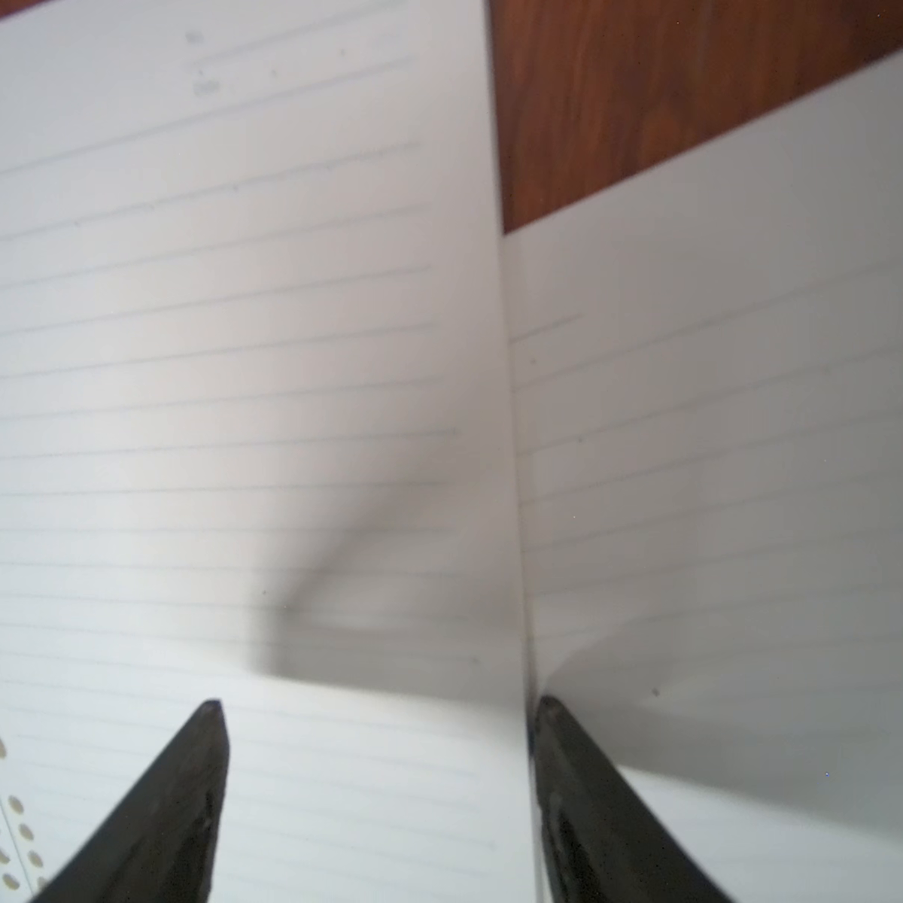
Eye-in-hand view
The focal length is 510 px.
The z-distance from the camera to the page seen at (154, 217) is 3 in.
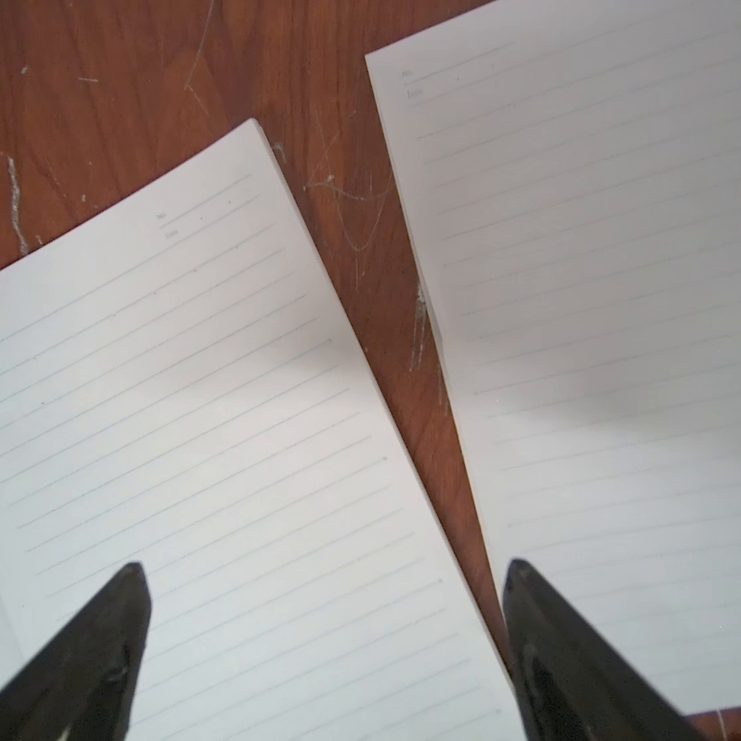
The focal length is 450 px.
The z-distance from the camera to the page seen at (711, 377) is 6 in.
